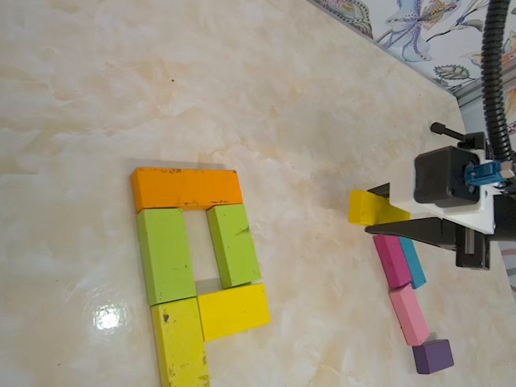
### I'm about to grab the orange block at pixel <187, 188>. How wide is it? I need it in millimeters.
Looks like 29 millimeters.

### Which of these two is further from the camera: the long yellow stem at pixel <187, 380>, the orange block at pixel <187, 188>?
the orange block

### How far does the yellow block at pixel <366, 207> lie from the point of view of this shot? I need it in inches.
11.9 inches, roughly.

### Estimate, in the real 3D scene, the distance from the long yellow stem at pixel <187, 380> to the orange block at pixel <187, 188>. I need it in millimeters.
Best guess: 123 millimeters.

